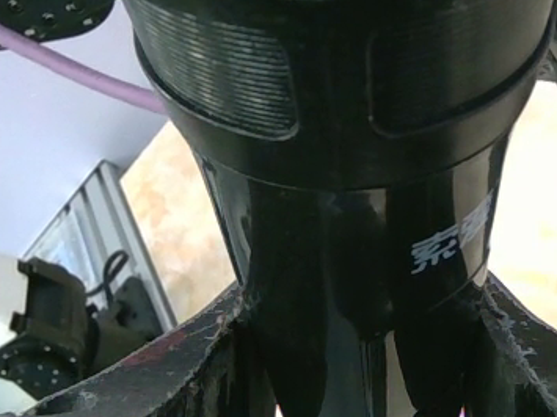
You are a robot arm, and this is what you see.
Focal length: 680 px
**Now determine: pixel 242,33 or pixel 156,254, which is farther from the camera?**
pixel 156,254

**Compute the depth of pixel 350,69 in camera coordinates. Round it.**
0.06 m

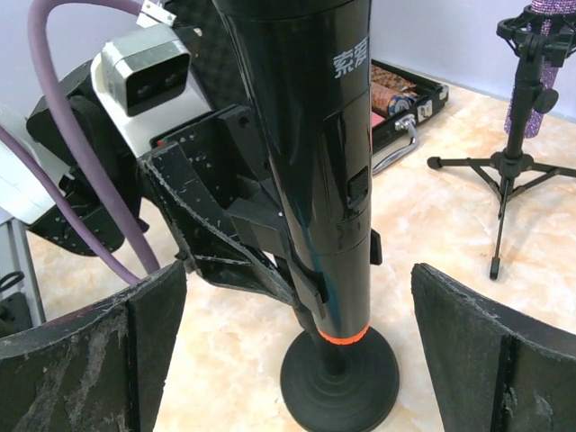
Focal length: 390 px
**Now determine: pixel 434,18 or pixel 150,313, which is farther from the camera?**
pixel 434,18

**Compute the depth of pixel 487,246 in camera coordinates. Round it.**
0.42 m

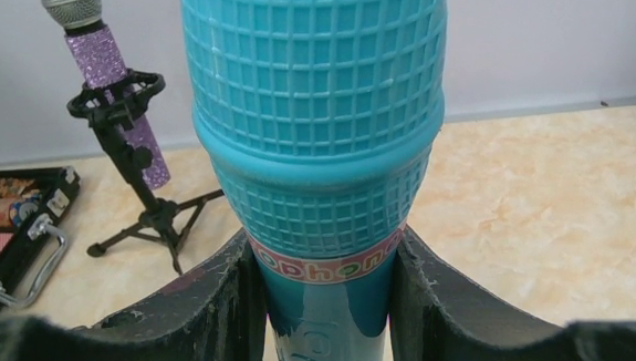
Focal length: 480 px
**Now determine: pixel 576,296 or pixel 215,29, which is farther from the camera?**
pixel 576,296

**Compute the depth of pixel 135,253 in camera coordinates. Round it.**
0.57 m

